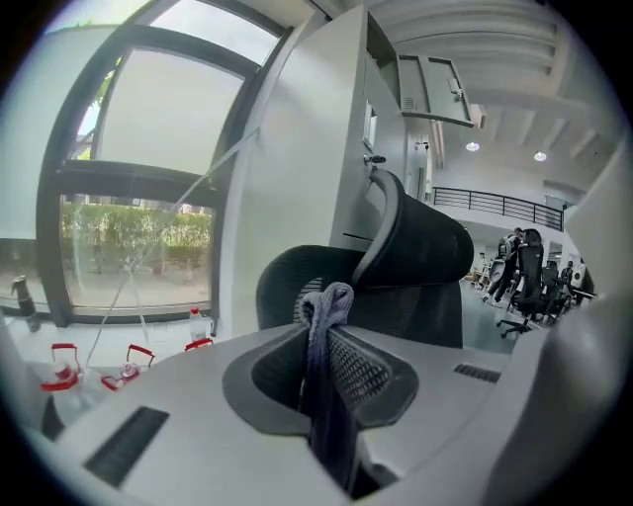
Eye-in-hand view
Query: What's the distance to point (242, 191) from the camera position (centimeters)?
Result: Point (242, 191) has a depth from the camera of 48.0 centimeters.
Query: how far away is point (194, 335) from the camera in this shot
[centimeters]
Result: Point (194, 335) has a depth from the camera of 45.4 centimeters.
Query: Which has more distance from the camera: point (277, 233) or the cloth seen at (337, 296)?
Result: Of the cloth seen at (337, 296) and point (277, 233), the one with the larger depth is point (277, 233).
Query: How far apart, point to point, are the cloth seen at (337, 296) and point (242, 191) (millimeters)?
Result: Straight-line distance, the cloth seen at (337, 296) to point (242, 191): 525 millimeters.
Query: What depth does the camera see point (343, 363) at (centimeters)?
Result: The camera sees point (343, 363) at a depth of 8.6 centimeters.
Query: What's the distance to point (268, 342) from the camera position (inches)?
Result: The z-distance from the camera to point (268, 342) is 3.0 inches.
